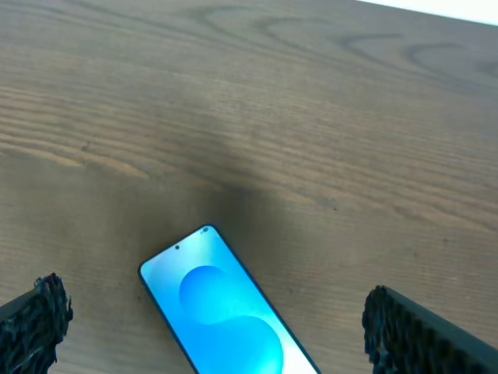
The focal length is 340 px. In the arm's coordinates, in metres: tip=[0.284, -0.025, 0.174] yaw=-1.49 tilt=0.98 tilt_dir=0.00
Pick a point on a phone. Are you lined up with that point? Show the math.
Phone: at (232, 334)
Spot straight below the gripper: (186, 351)
Error right in the image ≈ 0.035 m
Error up in the image ≈ 0.012 m
Image right, in the arm's axes = (cos(yaw), sin(yaw)) = (cos(-1.49), sin(-1.49)) = (0.081, -0.997)
Image up, in the arm's axes = (-sin(yaw), cos(yaw)) = (0.997, 0.081)
Move = error right × image right + error up × image up = 0.035 × (0.081, -0.997) + 0.012 × (0.997, 0.081) = (0.015, -0.034) m
Goal = tip + move = (0.284, -0.025) + (0.015, -0.034) = (0.299, -0.059) m
Distance to move = √(0.015² + (-0.034)²) = 0.037 m
Lined up (within 0.02 m)? 0.037 ≥ 0.02, so no
